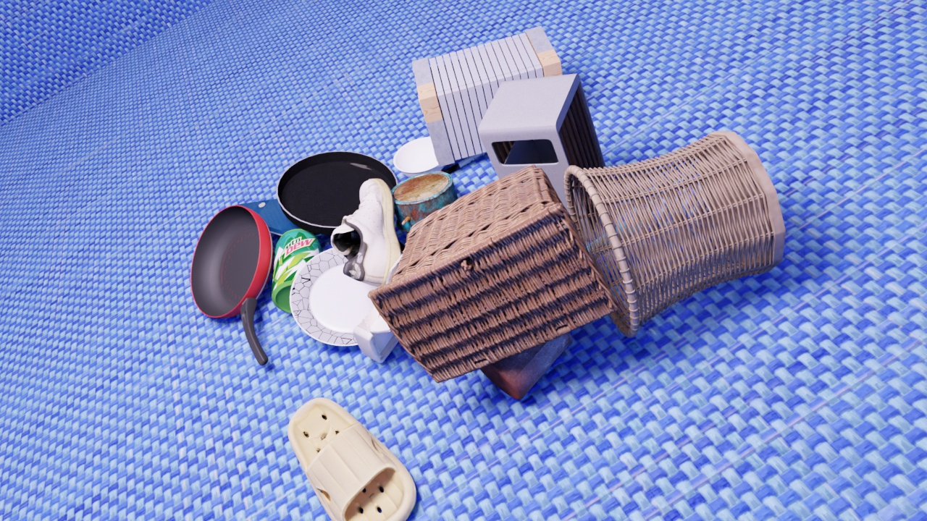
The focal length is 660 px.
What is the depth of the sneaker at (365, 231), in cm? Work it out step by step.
Opposite edges: (370, 178), (370, 284)
Physical size across the line of sight ≈ 17.2 cm
Size in the image = 284 - 178 = 106 px
Distance = focal length × physical size / size in the image = 660 × 17.2 / 106 = 107.1 cm
